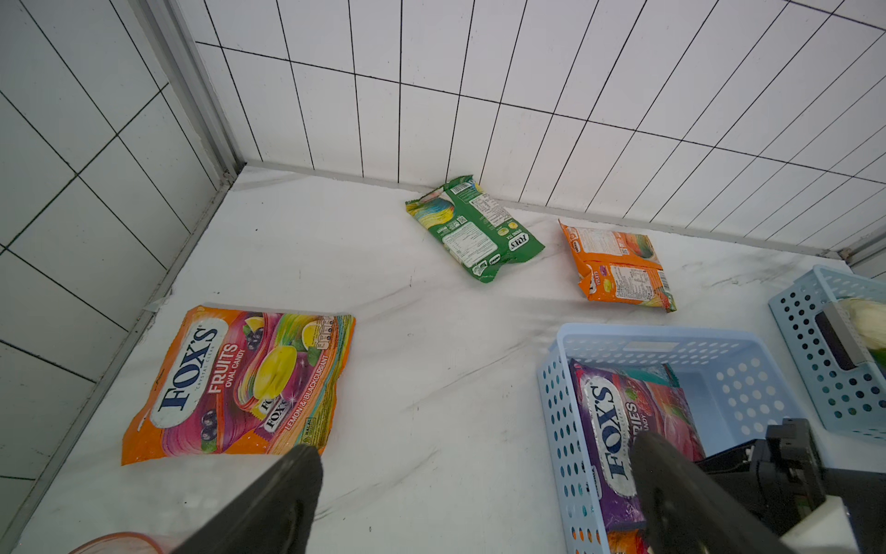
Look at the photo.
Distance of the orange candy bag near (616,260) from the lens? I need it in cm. about 46.0 cm
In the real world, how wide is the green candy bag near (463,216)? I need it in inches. about 6.2 in
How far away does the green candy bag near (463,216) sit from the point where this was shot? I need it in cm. about 45.8 cm
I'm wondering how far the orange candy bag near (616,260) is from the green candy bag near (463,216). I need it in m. about 0.234 m
